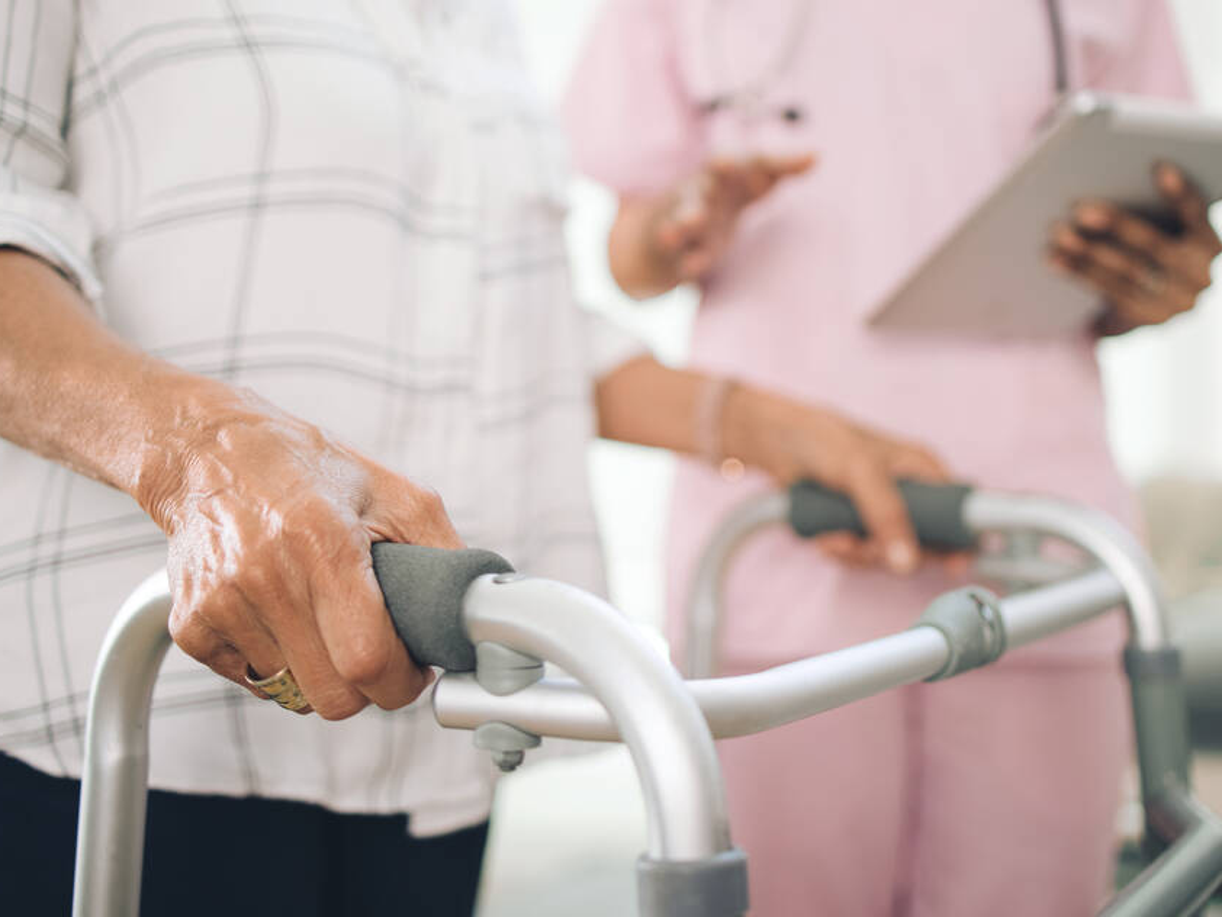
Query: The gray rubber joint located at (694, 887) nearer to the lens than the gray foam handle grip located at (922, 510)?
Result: yes
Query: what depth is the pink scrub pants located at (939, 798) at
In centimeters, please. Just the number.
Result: 82.9
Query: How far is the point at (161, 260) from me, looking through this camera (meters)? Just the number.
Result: 0.550
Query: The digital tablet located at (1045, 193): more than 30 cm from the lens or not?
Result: yes
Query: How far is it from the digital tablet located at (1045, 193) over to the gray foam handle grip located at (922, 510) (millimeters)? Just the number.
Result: 201
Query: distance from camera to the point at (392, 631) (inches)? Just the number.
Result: 15.7
